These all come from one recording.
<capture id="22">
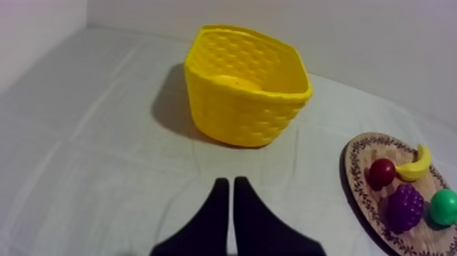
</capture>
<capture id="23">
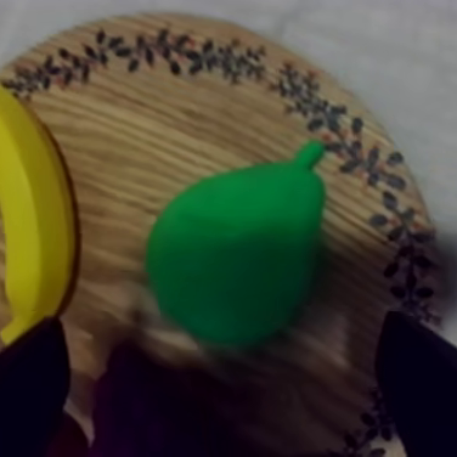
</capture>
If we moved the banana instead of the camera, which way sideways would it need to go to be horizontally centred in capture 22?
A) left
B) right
A)
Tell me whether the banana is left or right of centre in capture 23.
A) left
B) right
A)
